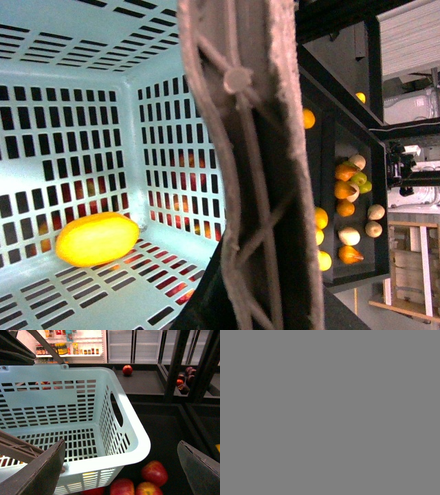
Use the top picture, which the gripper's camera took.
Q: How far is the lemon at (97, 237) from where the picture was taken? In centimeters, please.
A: 27.6 centimeters
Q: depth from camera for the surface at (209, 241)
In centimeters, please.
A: 29.7 centimeters
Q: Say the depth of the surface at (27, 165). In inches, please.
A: 10.3 inches
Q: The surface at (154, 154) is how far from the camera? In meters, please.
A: 0.325 meters
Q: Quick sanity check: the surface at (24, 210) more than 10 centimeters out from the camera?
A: yes
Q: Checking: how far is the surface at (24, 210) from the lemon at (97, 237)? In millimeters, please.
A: 73 millimeters
